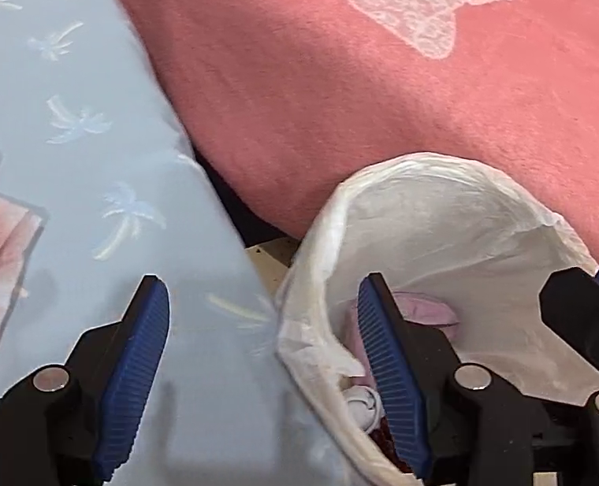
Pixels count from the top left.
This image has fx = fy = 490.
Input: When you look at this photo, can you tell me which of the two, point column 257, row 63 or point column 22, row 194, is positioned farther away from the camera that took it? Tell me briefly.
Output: Point column 257, row 63 is the farther one.
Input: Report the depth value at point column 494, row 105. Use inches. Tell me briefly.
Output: Roughly 14.0 in from the viewpoint.
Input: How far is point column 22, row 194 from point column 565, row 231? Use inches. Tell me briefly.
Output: Estimated: 14.6 in.
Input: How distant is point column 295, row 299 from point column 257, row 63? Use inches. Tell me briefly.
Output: ~10.0 in
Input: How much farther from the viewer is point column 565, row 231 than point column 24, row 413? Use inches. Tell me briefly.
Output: Estimated 10.3 in.
